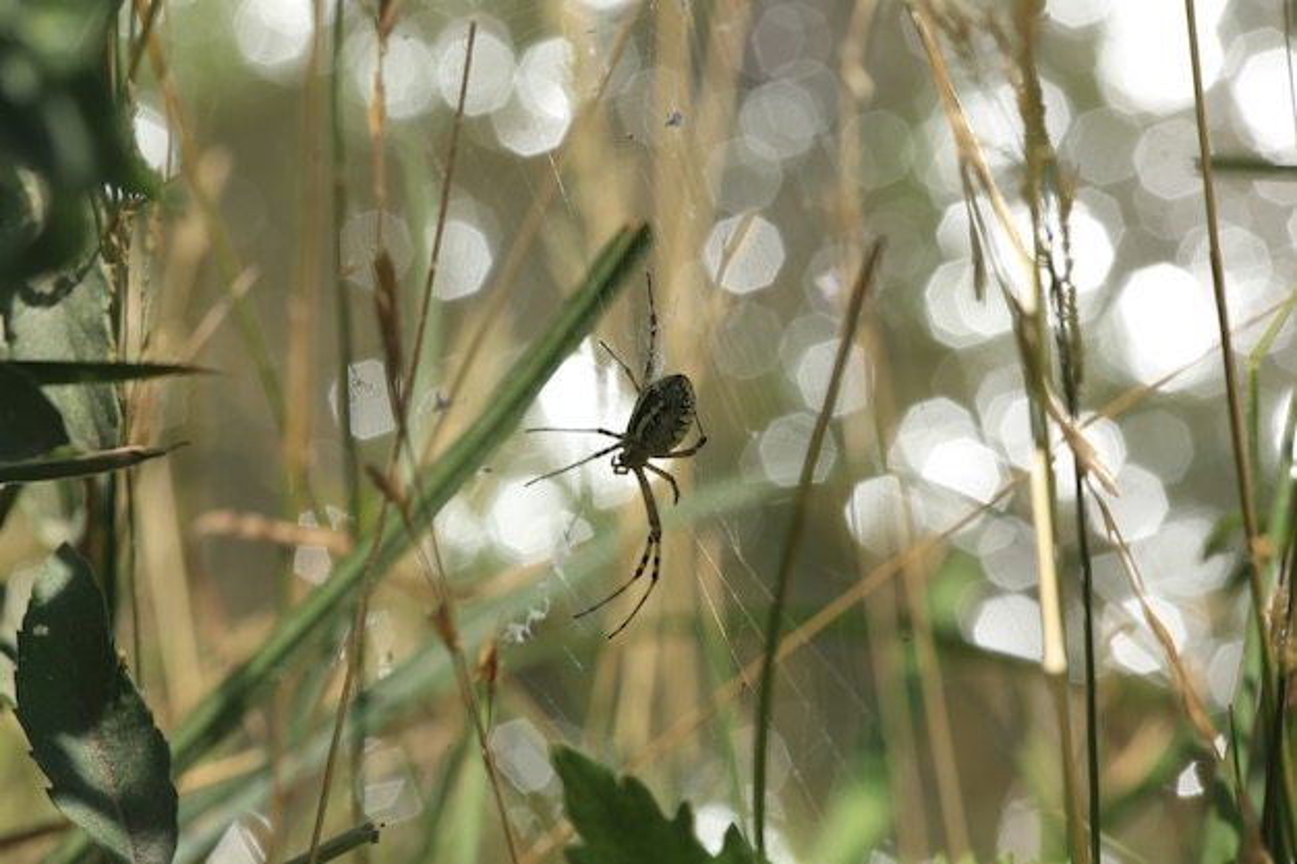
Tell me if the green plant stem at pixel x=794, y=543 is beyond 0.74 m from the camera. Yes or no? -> No.
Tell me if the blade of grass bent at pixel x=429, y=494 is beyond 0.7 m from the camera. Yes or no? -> No.
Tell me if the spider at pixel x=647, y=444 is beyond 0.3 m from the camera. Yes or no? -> Yes.
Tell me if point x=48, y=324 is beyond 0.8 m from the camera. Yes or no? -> No.
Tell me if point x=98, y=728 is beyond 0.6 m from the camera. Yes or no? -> No.
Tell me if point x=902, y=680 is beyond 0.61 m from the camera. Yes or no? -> No.
